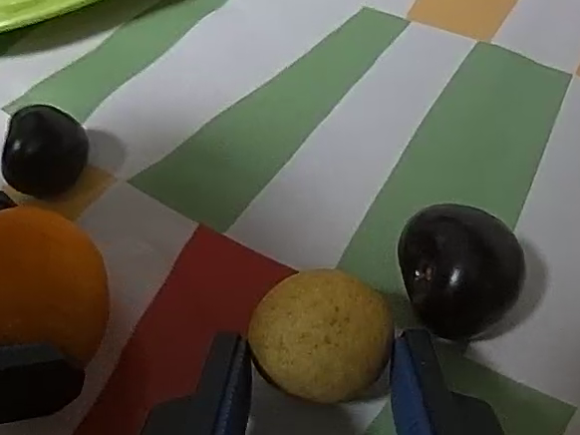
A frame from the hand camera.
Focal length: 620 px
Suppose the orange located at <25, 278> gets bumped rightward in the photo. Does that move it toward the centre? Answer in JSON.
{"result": "yes"}
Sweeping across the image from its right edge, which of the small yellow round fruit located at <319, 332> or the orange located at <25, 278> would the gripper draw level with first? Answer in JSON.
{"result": "the small yellow round fruit"}
